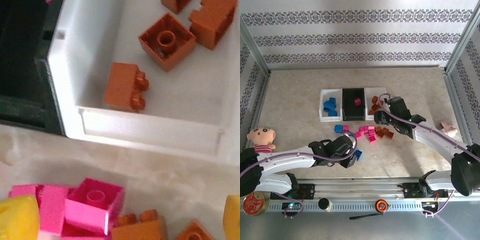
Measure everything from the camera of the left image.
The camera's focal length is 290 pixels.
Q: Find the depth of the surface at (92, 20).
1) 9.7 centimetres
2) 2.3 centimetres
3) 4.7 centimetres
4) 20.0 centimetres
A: 4) 20.0 centimetres
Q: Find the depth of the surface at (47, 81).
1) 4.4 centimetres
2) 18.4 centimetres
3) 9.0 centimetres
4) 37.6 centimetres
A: 2) 18.4 centimetres
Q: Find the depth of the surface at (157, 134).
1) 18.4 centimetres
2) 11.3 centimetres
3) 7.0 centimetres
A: 1) 18.4 centimetres
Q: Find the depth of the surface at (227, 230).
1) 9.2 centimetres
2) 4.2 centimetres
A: 1) 9.2 centimetres
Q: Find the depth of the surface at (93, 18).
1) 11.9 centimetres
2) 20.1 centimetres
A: 2) 20.1 centimetres
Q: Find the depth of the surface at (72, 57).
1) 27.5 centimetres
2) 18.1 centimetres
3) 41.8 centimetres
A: 2) 18.1 centimetres
